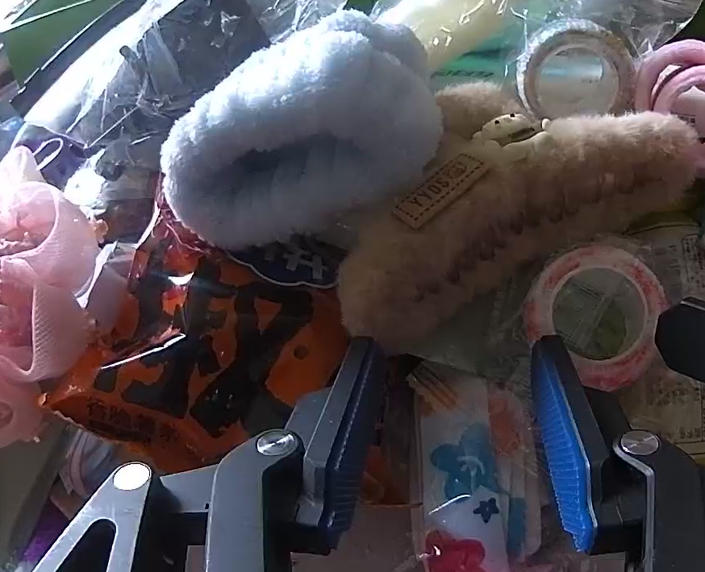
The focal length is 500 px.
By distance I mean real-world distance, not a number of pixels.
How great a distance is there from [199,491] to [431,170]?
0.314 ft

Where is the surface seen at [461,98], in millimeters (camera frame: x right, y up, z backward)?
(33, 59, -146)

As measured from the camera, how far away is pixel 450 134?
0.462ft

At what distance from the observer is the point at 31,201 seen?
13.3 centimetres

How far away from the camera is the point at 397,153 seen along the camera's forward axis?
0.121 metres

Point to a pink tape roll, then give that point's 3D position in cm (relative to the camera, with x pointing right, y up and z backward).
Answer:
(597,308), at (6.7, -0.7, -12.6)

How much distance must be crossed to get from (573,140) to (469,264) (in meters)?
0.044

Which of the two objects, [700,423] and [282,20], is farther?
[282,20]

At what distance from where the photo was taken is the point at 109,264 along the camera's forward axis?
0.136m

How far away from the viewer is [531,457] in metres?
0.125

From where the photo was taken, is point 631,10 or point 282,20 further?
point 282,20

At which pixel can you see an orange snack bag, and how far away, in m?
[222,356], 0.123 m

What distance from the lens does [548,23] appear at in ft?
0.462

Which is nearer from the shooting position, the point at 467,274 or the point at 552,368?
the point at 552,368

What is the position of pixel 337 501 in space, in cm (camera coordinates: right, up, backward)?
(-0.4, -3.6, -7.9)

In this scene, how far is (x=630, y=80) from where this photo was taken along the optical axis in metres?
0.137

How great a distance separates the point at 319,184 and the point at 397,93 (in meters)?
0.030

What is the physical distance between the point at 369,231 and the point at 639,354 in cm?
7.9

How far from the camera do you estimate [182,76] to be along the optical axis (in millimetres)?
153
